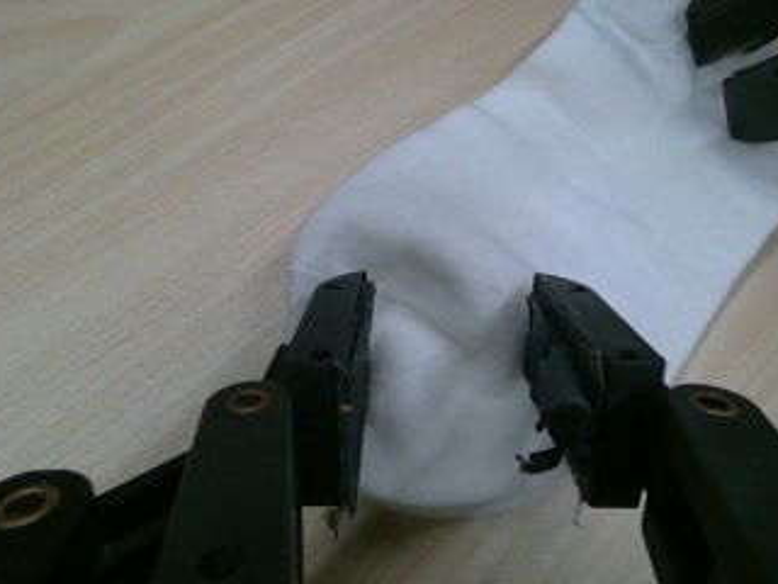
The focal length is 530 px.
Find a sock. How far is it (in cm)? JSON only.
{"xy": [582, 178], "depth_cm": 13.5}
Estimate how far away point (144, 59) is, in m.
0.142
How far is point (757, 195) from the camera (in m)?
0.151
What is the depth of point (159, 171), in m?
0.129
